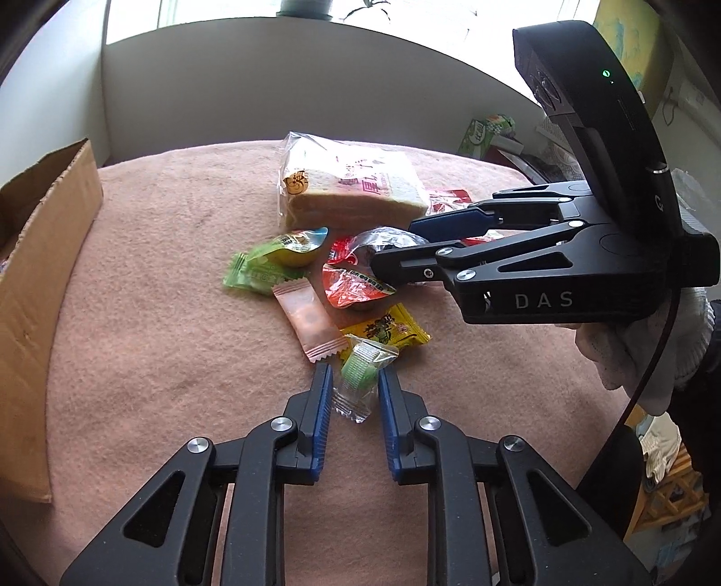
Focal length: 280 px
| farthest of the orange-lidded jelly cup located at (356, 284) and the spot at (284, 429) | the orange-lidded jelly cup located at (356, 284) |
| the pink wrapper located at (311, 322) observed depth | 13.9 cm |
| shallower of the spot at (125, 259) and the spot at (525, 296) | the spot at (525, 296) |
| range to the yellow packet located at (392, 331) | 14.0 cm |
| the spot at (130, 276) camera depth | 13.2 cm |
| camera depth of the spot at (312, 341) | 13.4 cm |
